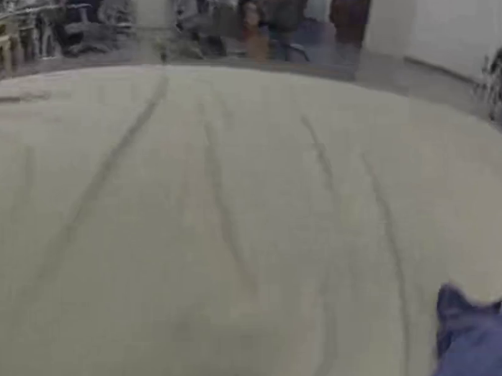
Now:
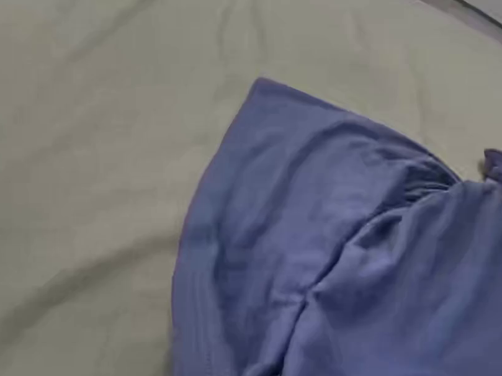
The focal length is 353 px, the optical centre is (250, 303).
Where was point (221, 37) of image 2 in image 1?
[182, 233]
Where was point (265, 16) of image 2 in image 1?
[227, 183]
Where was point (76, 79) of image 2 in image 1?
[39, 322]
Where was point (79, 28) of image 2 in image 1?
[37, 234]
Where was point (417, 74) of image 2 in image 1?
[392, 215]
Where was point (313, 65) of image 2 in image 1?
[283, 250]
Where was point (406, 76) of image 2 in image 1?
[381, 223]
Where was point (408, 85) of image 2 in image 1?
[385, 237]
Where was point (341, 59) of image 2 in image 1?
[312, 228]
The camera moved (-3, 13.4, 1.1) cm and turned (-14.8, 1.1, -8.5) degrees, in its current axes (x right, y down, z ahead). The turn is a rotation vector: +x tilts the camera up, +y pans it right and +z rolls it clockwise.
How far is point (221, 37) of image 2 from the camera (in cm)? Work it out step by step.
Match in image 1: (182, 233)
Lens distortion: too large to triangulate
Estimated depth ≈ 35.3 cm
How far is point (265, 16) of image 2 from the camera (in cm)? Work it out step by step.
Match in image 1: (227, 183)
Lens distortion: too large to triangulate
Estimated depth ≈ 41.1 cm
